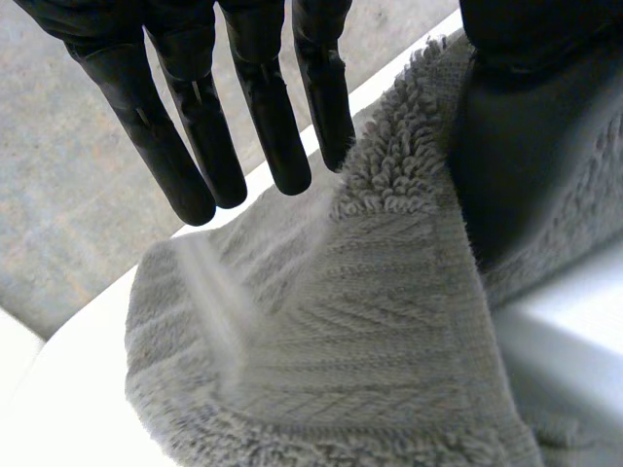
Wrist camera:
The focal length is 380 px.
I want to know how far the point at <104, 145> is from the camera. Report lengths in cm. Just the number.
57.5

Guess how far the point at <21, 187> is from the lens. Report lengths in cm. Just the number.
55.1

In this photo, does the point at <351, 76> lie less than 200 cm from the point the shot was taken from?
yes

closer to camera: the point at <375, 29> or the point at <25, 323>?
point at <25, 323>

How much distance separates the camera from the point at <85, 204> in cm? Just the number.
58.2

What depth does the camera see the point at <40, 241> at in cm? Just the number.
57.2

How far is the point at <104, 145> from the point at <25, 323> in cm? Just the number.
29.9

